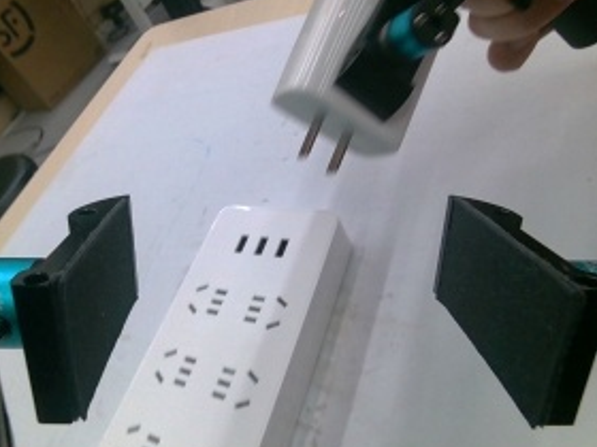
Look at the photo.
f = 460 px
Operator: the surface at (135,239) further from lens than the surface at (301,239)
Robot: Yep.
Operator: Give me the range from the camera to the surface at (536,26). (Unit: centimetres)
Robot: Maybe 21.7 centimetres.
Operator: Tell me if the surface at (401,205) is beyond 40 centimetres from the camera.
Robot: Nope.
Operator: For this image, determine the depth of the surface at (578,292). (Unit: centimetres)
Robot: That's 7.4 centimetres.
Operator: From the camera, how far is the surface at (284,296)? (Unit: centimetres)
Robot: Its depth is about 24.9 centimetres.
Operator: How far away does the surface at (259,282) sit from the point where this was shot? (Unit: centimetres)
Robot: Its depth is about 26.1 centimetres.
